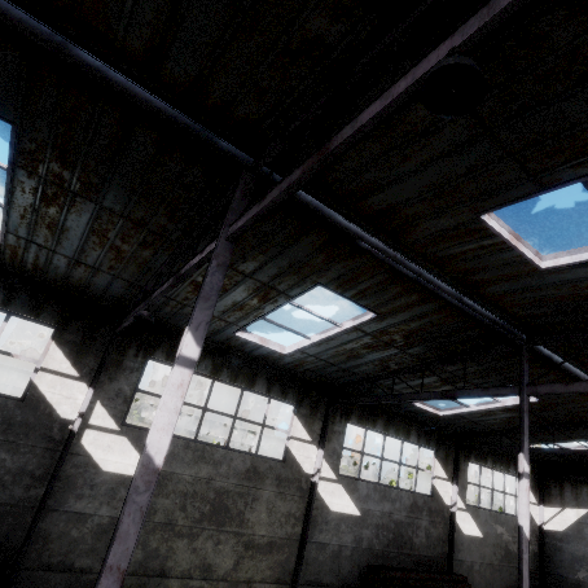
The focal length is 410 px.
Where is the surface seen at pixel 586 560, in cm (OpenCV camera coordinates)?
(1476, 1345, 1915)

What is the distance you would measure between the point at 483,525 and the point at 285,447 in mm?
12038

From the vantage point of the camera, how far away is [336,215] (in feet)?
24.4

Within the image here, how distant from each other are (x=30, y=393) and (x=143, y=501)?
825cm

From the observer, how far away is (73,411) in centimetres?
1165

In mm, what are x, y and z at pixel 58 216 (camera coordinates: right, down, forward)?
(-4800, -1572, 9137)

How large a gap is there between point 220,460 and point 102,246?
7.54 meters

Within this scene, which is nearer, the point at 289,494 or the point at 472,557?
the point at 289,494

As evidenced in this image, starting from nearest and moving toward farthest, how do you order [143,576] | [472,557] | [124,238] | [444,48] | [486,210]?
[444,48], [486,210], [124,238], [143,576], [472,557]

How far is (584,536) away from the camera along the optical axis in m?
19.6

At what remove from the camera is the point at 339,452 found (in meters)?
15.8

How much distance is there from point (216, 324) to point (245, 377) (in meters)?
2.79

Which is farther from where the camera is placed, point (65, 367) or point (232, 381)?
point (232, 381)

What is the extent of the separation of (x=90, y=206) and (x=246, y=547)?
434 inches

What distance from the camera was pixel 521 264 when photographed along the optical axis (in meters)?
7.12

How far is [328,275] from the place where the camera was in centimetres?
924

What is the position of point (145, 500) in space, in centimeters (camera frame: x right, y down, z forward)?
(-164, 234, 476)

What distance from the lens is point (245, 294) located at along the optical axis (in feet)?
35.1

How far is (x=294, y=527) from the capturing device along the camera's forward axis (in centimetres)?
1406

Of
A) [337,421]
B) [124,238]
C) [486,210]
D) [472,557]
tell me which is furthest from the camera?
[472,557]

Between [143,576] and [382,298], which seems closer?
[382,298]

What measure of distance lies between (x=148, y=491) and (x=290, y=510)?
10.8m

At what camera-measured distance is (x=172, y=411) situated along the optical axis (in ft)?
16.9
